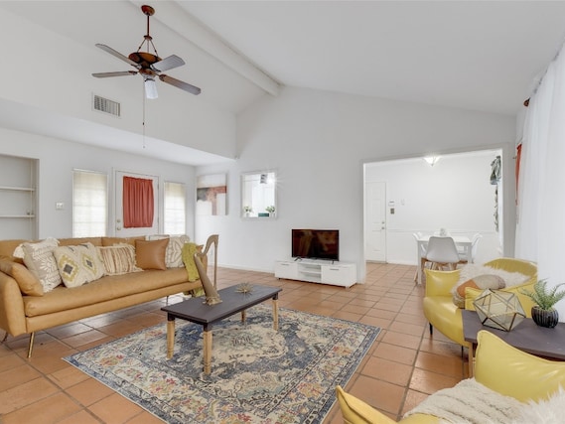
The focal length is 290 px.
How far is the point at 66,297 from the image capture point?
2.57 meters

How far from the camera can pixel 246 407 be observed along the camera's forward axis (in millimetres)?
1758

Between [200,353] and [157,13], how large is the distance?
371 centimetres

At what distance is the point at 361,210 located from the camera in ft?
16.5

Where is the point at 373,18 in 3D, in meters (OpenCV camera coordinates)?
(0.79, -1.68, 2.54)

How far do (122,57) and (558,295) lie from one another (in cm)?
383

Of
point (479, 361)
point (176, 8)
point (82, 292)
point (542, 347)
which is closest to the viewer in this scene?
point (479, 361)

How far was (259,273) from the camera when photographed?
597 cm

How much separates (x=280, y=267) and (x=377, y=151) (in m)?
2.68

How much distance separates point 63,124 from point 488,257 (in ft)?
26.7

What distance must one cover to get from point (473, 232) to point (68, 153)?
8.12m

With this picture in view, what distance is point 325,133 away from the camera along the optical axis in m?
5.37

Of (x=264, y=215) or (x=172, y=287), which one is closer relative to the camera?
(x=172, y=287)

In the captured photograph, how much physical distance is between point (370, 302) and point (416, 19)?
325cm

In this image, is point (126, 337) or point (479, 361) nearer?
point (479, 361)

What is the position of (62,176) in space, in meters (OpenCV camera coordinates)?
(-3.78, -0.61, 4.77)

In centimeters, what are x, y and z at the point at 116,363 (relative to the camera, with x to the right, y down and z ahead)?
(-134, 122, 226)

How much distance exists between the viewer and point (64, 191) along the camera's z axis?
4.79m

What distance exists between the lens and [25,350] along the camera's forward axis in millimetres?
2458

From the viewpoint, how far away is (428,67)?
313 cm

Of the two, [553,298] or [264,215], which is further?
[264,215]

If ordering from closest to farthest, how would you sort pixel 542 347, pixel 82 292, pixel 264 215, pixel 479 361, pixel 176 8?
1. pixel 479 361
2. pixel 542 347
3. pixel 82 292
4. pixel 176 8
5. pixel 264 215

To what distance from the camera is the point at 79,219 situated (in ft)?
16.4
